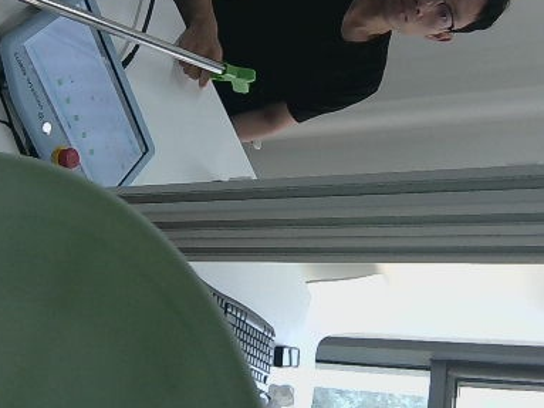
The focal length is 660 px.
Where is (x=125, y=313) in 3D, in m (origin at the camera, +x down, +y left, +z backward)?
(0.033, 0.044, -0.196)

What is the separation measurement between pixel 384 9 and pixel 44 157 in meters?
0.762

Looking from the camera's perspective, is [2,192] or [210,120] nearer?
[2,192]

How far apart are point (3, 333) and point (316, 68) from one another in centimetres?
123.2

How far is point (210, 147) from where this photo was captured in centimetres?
126.6

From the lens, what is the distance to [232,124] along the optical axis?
1.423 metres

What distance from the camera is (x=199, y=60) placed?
974 millimetres

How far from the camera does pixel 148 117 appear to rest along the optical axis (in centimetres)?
105.5

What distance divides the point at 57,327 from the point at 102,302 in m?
0.016

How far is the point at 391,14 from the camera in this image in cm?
127.8

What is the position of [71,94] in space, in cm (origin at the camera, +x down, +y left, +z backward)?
(-14.8, 27.1, -87.1)

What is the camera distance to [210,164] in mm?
1260

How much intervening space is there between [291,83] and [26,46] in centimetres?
69.0

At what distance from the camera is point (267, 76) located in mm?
1385

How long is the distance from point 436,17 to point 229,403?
1185 millimetres

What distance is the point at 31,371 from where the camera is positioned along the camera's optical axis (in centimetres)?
19.6

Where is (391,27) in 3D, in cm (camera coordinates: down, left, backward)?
(-34.9, -23.5, -130.3)

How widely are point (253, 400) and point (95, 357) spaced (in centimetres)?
4.8

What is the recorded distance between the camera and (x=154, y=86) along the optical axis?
1.085 m
